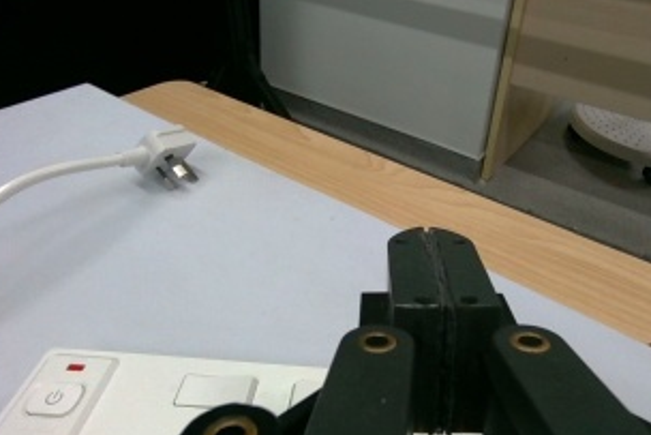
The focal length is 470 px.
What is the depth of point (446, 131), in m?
1.463
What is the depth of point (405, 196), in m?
0.370
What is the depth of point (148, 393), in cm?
17.9
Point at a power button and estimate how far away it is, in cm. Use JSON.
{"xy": [54, 397], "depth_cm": 17.4}
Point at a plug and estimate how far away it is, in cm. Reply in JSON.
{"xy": [168, 144], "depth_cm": 31.3}
